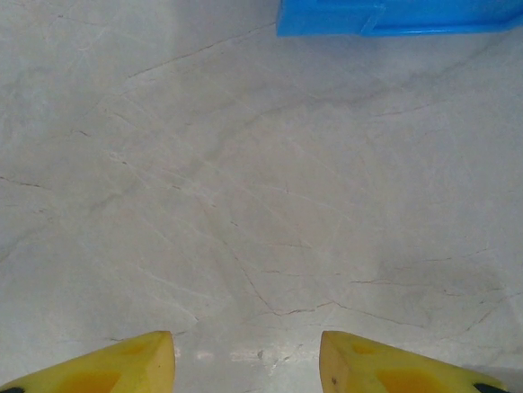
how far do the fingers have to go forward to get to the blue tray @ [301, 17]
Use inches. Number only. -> 4.0
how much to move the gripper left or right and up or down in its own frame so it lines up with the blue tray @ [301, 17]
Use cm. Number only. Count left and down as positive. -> [-2.4, -8.3]
